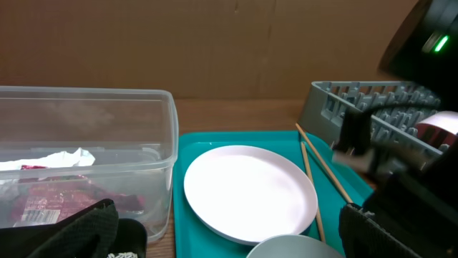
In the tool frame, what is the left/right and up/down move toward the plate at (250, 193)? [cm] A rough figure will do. right by 3 and down by 16
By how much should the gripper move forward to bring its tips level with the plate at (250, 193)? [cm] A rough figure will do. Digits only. 19
